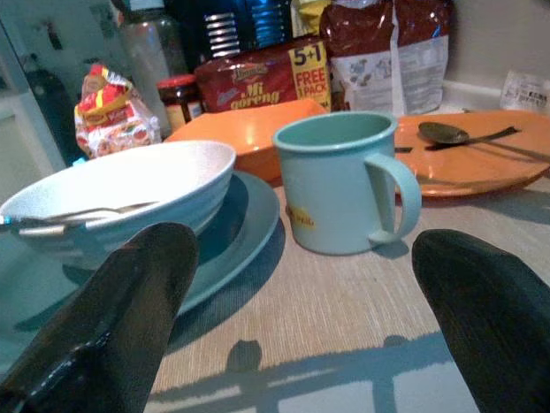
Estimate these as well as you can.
| the spot at pixel (485, 102) or the spot at pixel (493, 294) in front | the spot at pixel (493, 294) |
| front-most of the spot at pixel (293, 146), the spot at pixel (483, 355) | the spot at pixel (483, 355) |
| true distance the spot at pixel (281, 38) to the spot at pixel (485, 102) | 366 mm |
| the spot at pixel (256, 378)/the spot at pixel (281, 38) farther from lens | the spot at pixel (281, 38) |
